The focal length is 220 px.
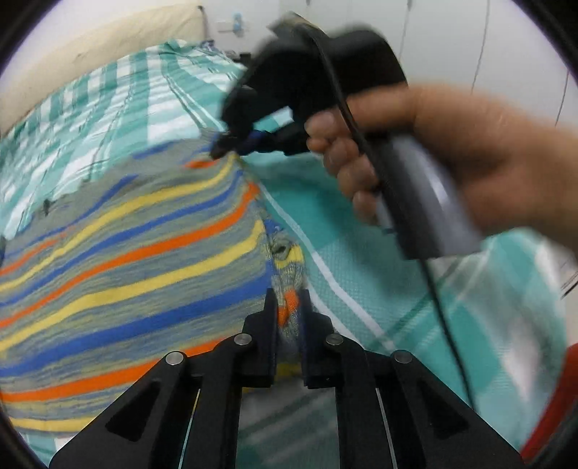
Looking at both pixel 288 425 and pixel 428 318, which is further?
pixel 428 318

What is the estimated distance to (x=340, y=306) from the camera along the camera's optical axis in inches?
5.34

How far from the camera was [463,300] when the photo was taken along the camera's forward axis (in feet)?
0.442

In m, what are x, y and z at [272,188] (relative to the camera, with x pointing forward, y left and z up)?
(0.198, 0.012, 0.046)

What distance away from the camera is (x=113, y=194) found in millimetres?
175

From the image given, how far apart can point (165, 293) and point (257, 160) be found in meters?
0.162

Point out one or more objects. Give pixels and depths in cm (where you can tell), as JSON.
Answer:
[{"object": "small grey knit garment", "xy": [126, 260], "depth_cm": 12.8}, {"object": "cream headboard", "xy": [90, 47]}]

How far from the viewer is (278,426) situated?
86 millimetres

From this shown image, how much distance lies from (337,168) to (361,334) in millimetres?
100

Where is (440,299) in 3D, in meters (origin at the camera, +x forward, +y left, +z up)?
(0.136, -0.118, -0.047)

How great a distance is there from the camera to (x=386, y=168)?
95 millimetres

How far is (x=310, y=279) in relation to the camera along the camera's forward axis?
14.8cm

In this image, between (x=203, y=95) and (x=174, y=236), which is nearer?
(x=174, y=236)

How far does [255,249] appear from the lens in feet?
0.481

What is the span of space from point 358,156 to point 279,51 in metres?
0.075

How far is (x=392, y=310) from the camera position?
0.132m

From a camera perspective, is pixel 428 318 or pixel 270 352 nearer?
pixel 270 352

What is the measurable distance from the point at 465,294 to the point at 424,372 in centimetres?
13.3
